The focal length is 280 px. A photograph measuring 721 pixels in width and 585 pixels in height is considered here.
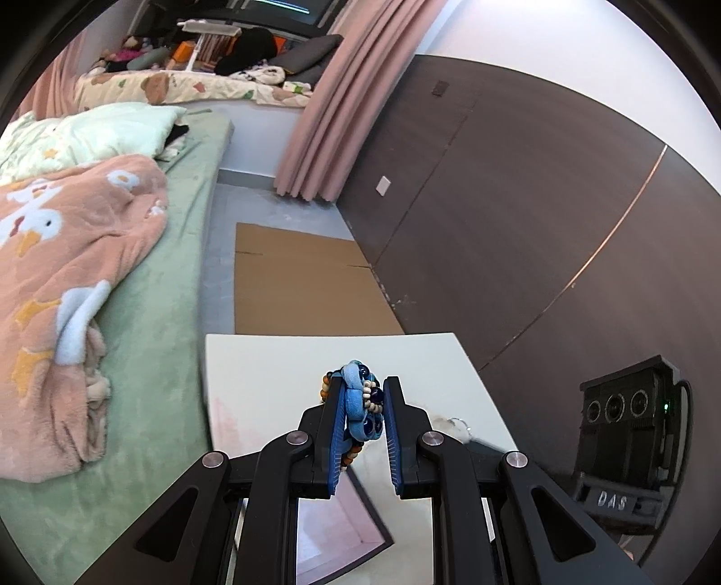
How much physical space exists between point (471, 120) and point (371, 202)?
0.712 meters

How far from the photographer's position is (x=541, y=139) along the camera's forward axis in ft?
2.049

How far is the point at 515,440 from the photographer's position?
70.2 cm

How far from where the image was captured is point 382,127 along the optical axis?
1.358 m

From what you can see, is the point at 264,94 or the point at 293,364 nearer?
the point at 293,364

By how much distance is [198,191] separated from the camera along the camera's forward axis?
1.656 ft

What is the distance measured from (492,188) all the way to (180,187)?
0.931 m

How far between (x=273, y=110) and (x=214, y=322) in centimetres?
120.4

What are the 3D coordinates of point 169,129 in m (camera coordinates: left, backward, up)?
(0.526, -0.491, 0.498)

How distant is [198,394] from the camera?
10.13 inches

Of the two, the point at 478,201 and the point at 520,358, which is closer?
the point at 520,358

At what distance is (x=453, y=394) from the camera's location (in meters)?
0.419

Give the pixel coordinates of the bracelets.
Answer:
(358,405)

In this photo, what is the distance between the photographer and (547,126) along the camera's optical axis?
596mm

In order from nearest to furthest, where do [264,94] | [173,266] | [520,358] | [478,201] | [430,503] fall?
1. [430,503]
2. [173,266]
3. [520,358]
4. [478,201]
5. [264,94]

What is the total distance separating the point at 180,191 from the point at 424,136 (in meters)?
1.071

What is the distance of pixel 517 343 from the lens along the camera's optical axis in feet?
2.426

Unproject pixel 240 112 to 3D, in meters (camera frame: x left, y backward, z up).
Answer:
(0.662, -1.104, 1.088)
